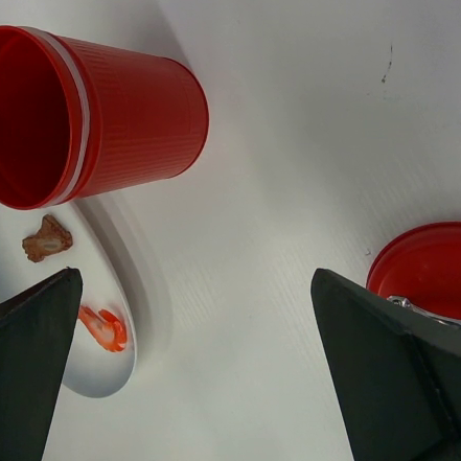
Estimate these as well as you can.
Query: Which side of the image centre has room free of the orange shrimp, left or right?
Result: Right.
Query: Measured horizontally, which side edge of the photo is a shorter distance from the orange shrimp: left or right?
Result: Left.
